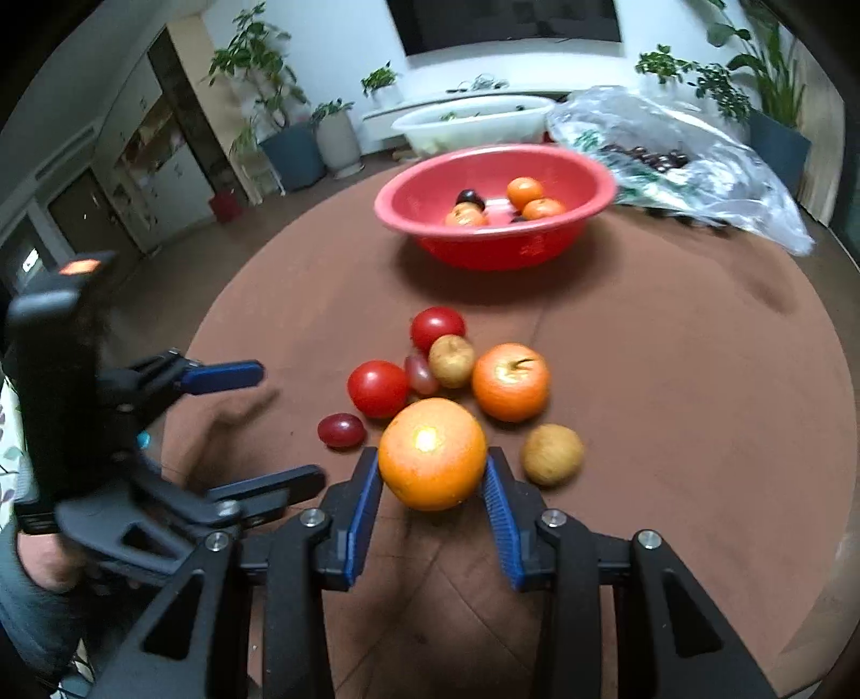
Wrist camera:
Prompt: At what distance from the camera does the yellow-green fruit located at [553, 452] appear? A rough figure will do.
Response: The depth is 13 centimetres.

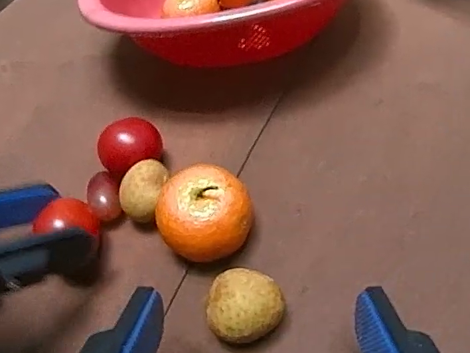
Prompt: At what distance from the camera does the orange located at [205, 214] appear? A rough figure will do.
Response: The depth is 15 centimetres.

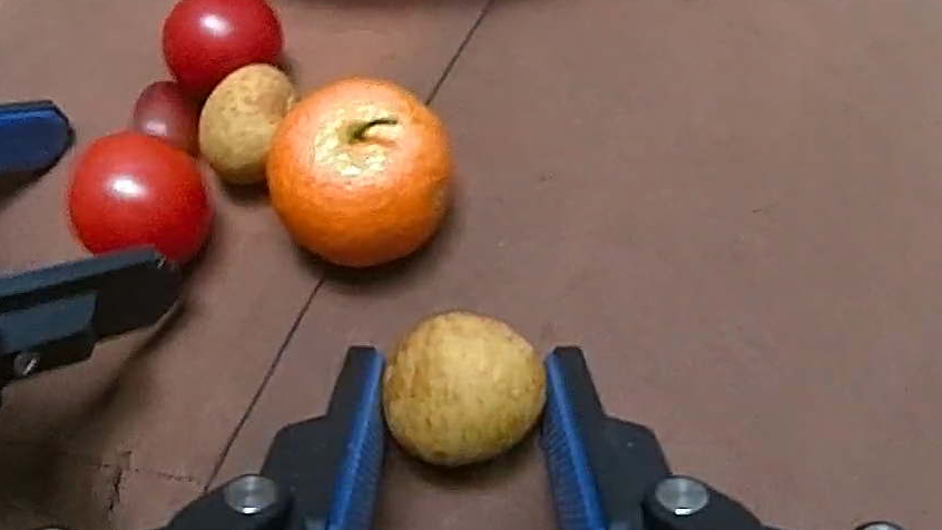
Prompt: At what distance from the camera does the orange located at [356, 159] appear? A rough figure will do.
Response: The depth is 13 centimetres.

